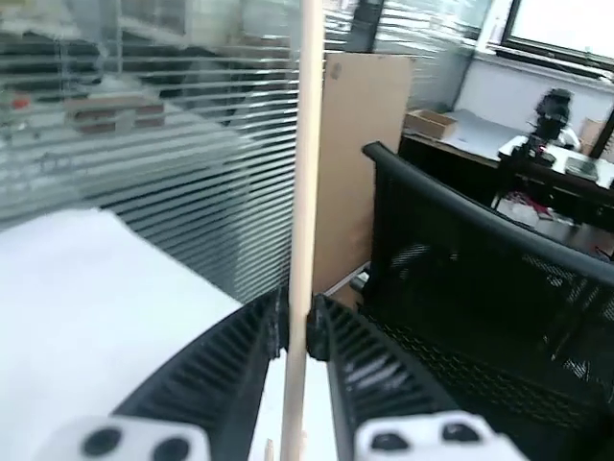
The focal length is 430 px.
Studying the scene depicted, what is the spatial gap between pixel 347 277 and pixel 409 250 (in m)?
0.748

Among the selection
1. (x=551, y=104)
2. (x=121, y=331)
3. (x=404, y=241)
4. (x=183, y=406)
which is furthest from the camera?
(x=551, y=104)

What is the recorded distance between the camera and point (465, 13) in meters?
1.563

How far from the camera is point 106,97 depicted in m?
0.687

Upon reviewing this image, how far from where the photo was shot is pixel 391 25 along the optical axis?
1.219 m

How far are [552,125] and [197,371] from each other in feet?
3.545

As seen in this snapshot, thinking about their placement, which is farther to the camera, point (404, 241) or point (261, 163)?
point (261, 163)

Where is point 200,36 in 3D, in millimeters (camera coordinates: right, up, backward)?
(-207, 348, -780)

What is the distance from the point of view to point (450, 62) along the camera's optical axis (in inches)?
63.84

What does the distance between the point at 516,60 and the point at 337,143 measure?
1.038 metres

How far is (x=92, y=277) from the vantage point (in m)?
0.547

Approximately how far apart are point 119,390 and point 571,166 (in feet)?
3.504

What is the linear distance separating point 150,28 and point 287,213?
576 millimetres

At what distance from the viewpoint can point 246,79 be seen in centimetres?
89.7

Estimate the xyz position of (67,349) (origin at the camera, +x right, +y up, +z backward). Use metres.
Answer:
(-0.257, -0.122, -0.448)

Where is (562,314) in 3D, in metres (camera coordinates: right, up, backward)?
(0.291, -0.099, -0.513)

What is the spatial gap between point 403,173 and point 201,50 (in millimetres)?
473

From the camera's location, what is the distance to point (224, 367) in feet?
0.311

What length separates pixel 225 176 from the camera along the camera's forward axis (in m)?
0.947

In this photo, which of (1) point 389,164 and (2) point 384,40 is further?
(2) point 384,40

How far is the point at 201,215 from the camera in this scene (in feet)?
3.053

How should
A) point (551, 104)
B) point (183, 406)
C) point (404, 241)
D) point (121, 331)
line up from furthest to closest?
point (551, 104) > point (404, 241) > point (121, 331) > point (183, 406)

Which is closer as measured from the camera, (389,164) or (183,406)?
(183,406)
